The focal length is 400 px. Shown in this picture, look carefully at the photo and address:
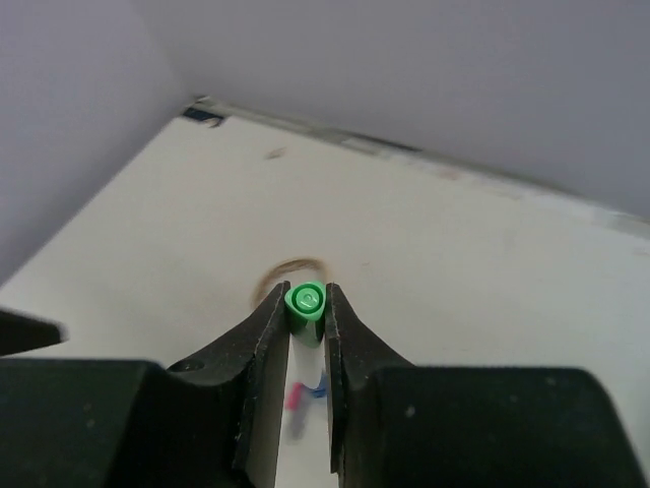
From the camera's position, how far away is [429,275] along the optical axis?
47.5cm

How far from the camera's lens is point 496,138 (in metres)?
0.526

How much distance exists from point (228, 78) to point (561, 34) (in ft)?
1.902

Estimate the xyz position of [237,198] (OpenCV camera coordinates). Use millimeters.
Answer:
(-138, -80, 621)

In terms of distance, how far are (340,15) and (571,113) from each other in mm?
304

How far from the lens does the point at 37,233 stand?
26.45 inches

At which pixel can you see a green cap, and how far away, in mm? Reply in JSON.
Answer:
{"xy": [306, 299], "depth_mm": 126}

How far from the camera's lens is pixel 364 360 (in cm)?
7.9

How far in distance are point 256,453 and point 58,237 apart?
2.469 ft

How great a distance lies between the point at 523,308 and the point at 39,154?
2.415 ft

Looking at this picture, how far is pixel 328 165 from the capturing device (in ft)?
2.009

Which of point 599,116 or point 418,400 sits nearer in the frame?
point 418,400

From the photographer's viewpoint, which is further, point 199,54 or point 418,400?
point 199,54

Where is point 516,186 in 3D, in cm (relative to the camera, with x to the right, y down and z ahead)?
(24.9, -8.3, 51.6)

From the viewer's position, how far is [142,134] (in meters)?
0.756

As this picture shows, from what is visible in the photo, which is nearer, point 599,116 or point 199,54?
point 599,116

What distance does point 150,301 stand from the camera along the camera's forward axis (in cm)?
55.2

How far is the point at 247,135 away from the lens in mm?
700
